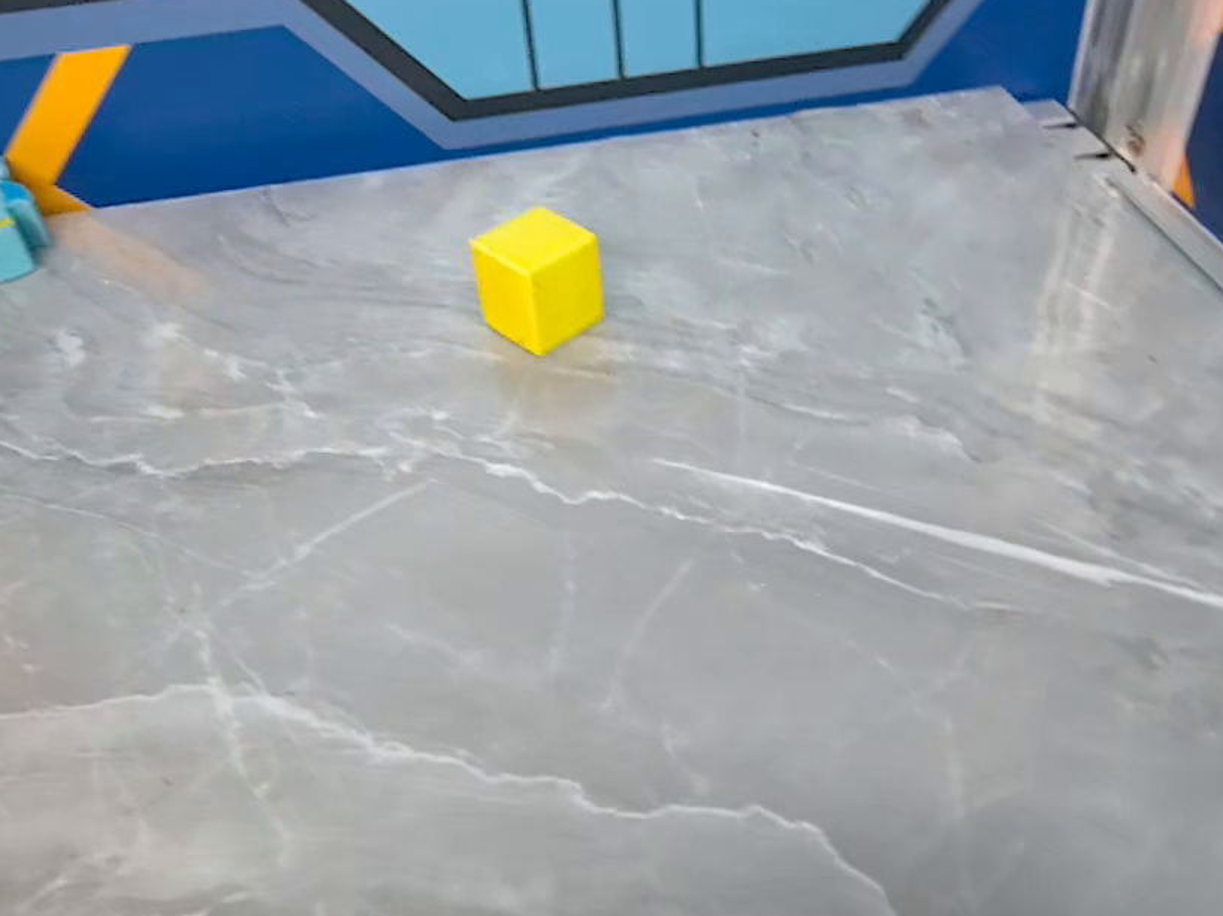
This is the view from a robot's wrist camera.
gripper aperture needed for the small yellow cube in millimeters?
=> 39
